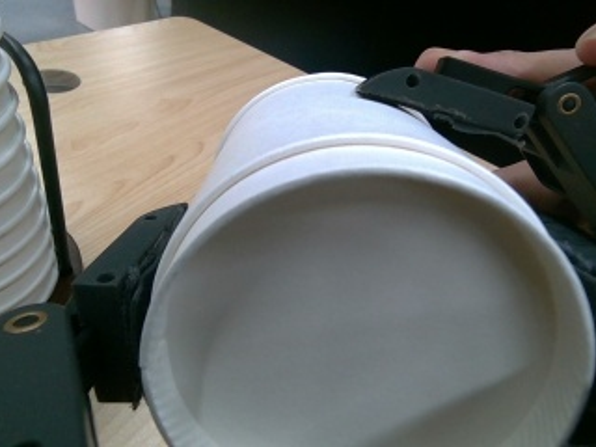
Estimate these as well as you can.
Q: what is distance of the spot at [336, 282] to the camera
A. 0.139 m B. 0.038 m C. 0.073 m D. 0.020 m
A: C. 0.073 m
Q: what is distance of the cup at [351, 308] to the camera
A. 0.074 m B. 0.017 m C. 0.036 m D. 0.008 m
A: A. 0.074 m
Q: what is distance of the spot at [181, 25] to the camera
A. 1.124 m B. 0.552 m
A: B. 0.552 m
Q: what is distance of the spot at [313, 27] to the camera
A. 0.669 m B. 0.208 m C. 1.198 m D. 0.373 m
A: C. 1.198 m
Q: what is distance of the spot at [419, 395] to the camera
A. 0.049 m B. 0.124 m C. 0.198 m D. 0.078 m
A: D. 0.078 m
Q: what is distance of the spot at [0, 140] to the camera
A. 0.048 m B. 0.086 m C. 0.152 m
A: C. 0.152 m
